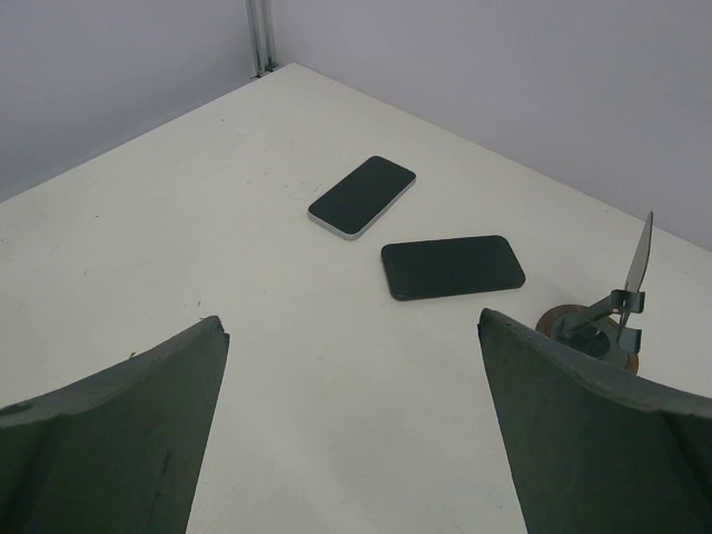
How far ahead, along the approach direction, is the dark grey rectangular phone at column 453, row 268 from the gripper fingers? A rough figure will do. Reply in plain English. The fingertips would draw level with the dark grey rectangular phone at column 453, row 268 after a forward move of 21 centimeters.
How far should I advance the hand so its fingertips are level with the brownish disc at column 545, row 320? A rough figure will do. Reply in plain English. Looking down the gripper's axis, the fingertips are behind the brownish disc at column 545, row 320 by 15 centimeters.
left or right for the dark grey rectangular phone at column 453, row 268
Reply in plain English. The dark grey rectangular phone at column 453, row 268 is positioned to the gripper's right.
